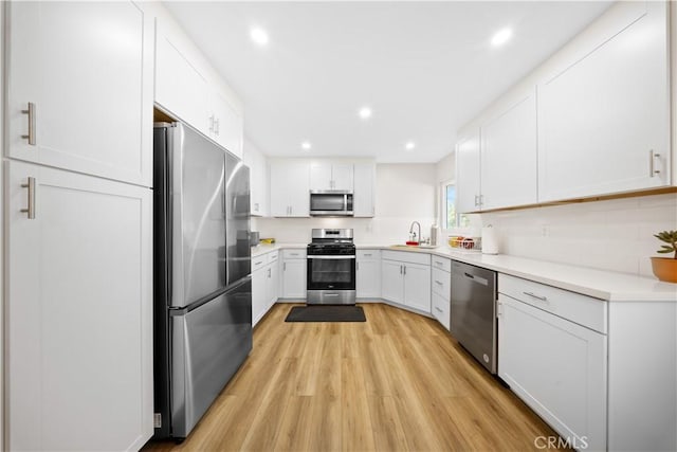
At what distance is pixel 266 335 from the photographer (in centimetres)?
287

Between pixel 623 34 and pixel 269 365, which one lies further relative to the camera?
pixel 269 365

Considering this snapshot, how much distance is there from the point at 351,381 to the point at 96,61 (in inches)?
91.8

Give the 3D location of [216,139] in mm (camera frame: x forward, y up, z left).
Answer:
(2057, 691, 973)

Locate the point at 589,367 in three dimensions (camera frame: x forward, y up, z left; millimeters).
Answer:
(1213, -666, -1180)

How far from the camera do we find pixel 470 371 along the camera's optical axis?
2131 millimetres

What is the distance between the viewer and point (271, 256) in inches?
145

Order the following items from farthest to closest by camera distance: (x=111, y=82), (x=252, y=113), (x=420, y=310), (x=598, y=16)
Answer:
1. (x=420, y=310)
2. (x=252, y=113)
3. (x=598, y=16)
4. (x=111, y=82)

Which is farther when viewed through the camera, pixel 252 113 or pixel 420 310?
pixel 420 310

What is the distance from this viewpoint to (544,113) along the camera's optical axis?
1.91 m

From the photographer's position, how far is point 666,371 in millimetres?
1129

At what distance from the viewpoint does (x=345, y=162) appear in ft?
14.8

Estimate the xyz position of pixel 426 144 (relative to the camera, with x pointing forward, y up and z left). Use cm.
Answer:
(384, 121, -131)

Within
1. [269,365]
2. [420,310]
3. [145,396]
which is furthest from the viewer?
[420,310]

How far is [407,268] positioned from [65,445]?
11.3 feet

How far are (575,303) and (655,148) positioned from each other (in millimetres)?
830

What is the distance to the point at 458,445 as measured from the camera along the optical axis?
1.41m

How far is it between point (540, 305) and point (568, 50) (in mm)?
1685

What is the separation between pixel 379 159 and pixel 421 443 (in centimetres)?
401

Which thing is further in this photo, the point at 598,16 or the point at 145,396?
the point at 598,16

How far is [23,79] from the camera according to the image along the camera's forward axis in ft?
2.55

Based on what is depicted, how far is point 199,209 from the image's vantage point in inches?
60.2

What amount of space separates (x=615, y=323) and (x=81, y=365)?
2192 mm
